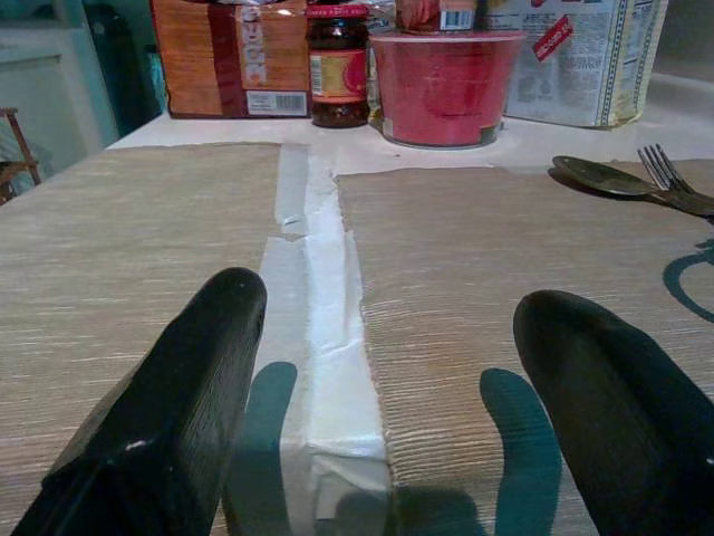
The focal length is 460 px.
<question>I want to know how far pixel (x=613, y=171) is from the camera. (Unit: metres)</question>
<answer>It's about 0.288 m away.</answer>
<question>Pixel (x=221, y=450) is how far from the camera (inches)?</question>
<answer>That's 3.0 in.</answer>
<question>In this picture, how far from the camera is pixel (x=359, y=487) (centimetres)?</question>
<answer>Roughly 12.4 cm.</answer>
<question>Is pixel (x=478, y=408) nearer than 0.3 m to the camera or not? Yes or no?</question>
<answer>yes</answer>
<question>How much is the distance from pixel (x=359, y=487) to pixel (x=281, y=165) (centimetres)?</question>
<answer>Best guess: 25.8 cm.</answer>
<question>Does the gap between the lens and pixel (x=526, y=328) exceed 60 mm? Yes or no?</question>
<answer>yes</answer>
